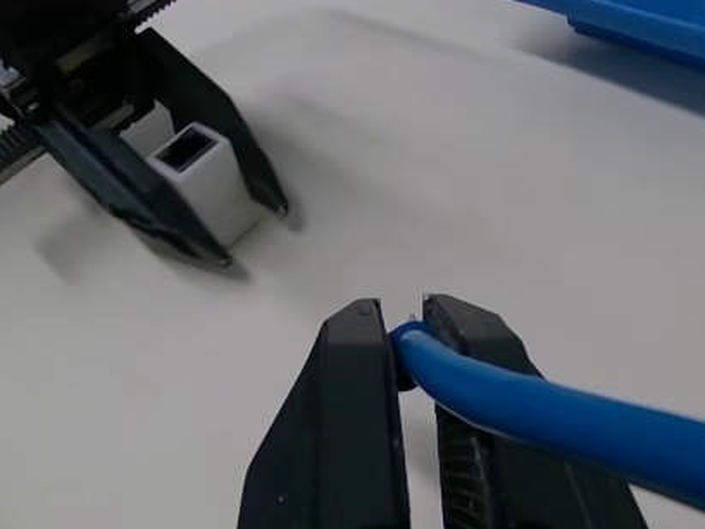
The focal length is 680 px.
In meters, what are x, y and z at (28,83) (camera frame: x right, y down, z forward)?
(-0.095, -0.053, 0.195)

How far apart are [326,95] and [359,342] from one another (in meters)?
0.185

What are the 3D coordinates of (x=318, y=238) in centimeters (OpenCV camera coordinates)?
(-1.1, -0.8, 20.7)

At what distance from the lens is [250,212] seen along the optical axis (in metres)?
0.215

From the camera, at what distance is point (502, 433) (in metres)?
0.063

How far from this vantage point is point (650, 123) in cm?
21.0

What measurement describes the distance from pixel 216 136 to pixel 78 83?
0.162 feet

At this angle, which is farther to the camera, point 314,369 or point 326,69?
point 326,69

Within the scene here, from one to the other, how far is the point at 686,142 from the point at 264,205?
0.129 meters

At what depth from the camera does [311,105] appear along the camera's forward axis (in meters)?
0.249

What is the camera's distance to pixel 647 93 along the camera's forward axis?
0.218 m

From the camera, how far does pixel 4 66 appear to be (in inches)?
7.69

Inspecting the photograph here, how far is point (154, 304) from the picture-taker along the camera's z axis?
8.19 inches

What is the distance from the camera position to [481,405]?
0.065 meters

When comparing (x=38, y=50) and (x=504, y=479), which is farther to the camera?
(x=38, y=50)

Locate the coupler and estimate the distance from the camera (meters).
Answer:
(200, 174), 0.195 meters

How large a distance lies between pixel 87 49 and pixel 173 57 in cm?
2.7

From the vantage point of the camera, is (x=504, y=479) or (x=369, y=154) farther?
(x=369, y=154)

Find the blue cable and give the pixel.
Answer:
(602, 423)
